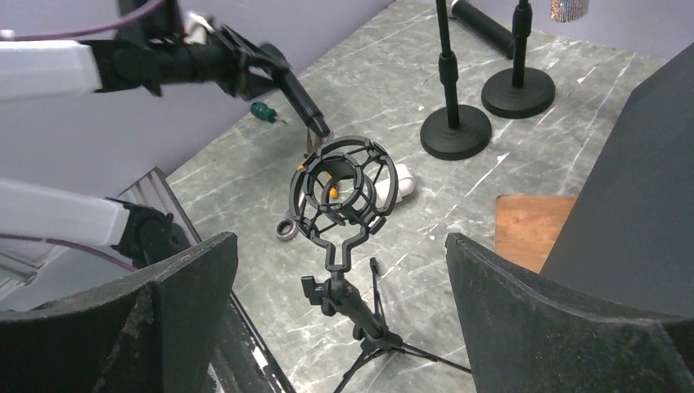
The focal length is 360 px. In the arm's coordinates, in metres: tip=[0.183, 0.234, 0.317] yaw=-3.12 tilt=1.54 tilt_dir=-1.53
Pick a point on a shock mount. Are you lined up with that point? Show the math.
Shock mount: pixel (343, 294)
Spot straight below the gripper: (435, 380)
Error right in the image ≈ -0.039 m
Error up in the image ≈ 0.028 m
Image right, in the arm's axes = (cos(yaw), sin(yaw)) = (cos(-3.12), sin(-3.12)) = (-1.000, -0.022)
Image up, in the arm's axes = (-sin(yaw), cos(yaw)) = (0.022, -1.000)
Move = error right × image right + error up × image up = -0.039 × (-1.000, -0.022) + 0.028 × (0.022, -1.000) = (0.040, -0.027) m
Goal = tip + move = (0.183, 0.234) + (0.040, -0.027) = (0.223, 0.207) m
Length of the move = √(0.040² + (-0.027)²) = 0.048 m
Lined up (within 0.02 m)? 0.048 ≥ 0.02, so no
